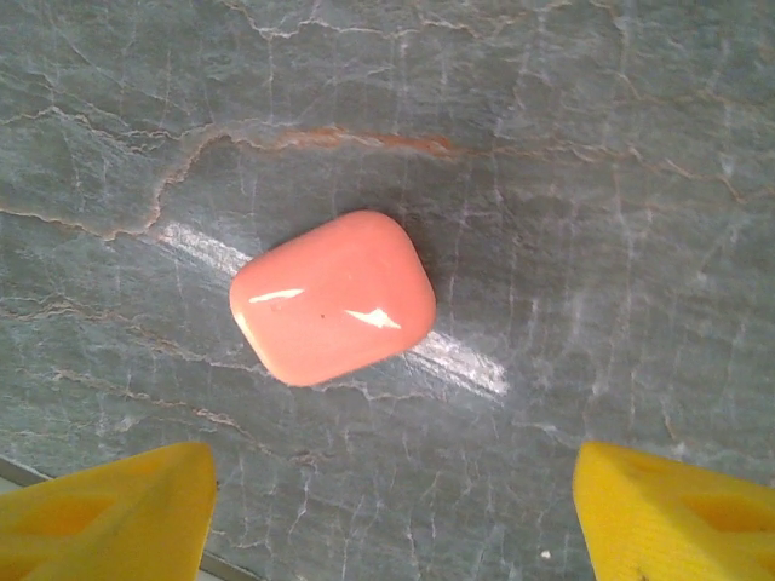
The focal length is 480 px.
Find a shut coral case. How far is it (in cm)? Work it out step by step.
Pixel: (333, 297)
Endpoints: (250, 343), (419, 260)
Size in pixels = sqrt((419 - 250)^2 + (343 - 260)^2) = 188 px
True size: about 5.8 cm
Depth = focal length * true size / size in pixels = 480 * 5.8 / 188 = 14.8 cm
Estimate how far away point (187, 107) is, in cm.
14.4
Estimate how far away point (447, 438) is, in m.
0.167
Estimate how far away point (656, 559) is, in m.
0.066
